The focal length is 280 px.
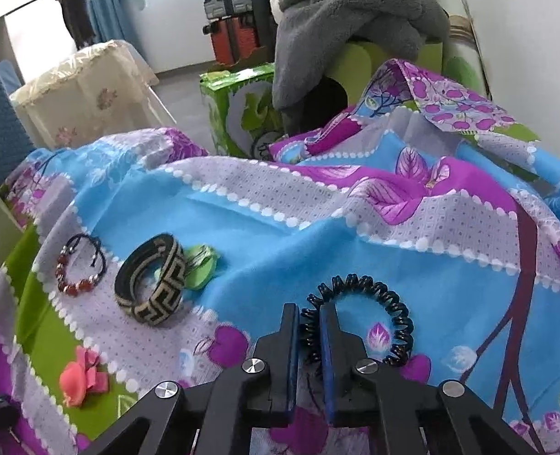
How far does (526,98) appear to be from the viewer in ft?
0.88

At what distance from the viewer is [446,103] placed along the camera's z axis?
0.28 m

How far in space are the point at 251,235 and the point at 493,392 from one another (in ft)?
0.51

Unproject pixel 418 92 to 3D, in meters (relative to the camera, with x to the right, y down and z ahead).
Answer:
(0.173, -0.176, 0.300)

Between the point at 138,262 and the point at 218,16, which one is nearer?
the point at 138,262

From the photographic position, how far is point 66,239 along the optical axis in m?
0.17

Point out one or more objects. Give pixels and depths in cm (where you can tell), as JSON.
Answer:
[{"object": "black spiral hair tie", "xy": [381, 299]}, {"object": "flowery purple-blue-green cloth", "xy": [399, 226], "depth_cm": 13.8}]

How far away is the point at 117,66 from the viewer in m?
0.54

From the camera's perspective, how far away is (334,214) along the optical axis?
14.4 centimetres

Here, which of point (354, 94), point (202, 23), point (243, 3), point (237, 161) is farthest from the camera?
point (202, 23)

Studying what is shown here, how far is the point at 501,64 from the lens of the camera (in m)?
0.32

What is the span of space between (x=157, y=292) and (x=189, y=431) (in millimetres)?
75

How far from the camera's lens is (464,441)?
0.131 feet

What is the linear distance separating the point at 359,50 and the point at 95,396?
0.47m

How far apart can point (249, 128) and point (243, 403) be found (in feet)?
2.11

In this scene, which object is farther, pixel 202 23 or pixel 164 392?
pixel 202 23

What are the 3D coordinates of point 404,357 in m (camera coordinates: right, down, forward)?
(0.052, 0.056, 0.102)

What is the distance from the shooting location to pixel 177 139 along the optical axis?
26.8 cm
